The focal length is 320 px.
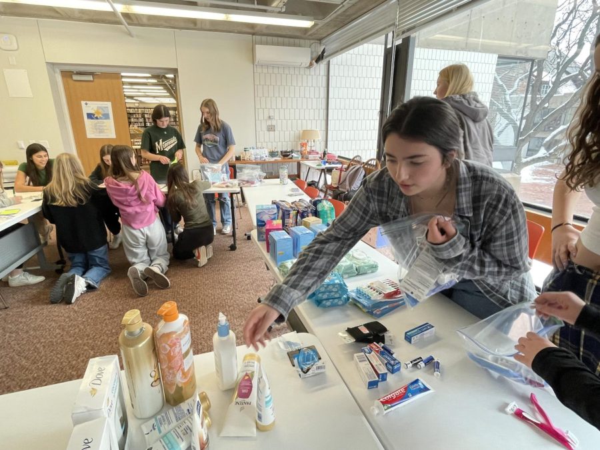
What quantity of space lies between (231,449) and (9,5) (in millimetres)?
6629

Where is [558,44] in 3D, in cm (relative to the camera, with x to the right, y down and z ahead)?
(209, -146, 255)

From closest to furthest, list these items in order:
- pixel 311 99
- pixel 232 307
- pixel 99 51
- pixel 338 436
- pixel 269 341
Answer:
pixel 338 436
pixel 269 341
pixel 232 307
pixel 99 51
pixel 311 99

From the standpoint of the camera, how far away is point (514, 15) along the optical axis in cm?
298

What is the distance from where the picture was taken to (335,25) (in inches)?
216

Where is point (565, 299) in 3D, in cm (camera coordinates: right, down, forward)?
(62, 17, 74)

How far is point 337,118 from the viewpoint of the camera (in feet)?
22.3

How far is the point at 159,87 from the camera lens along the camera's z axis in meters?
9.34

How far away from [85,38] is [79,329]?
16.8 ft

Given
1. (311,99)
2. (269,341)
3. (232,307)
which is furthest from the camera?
(311,99)

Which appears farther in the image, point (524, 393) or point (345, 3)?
point (345, 3)

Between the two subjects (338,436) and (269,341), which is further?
(269,341)

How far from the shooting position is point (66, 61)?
5156 millimetres

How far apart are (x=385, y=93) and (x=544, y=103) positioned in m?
2.15

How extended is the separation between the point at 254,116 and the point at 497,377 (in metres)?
6.16

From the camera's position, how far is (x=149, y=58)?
17.9 ft

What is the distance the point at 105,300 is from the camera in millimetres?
2664

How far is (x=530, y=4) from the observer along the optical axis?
2785 millimetres

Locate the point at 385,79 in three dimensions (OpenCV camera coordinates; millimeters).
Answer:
(1194, -2041, 4430)

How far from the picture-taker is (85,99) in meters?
5.56

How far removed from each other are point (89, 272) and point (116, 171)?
95cm

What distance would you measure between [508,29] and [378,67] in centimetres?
388

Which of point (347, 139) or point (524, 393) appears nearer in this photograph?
point (524, 393)
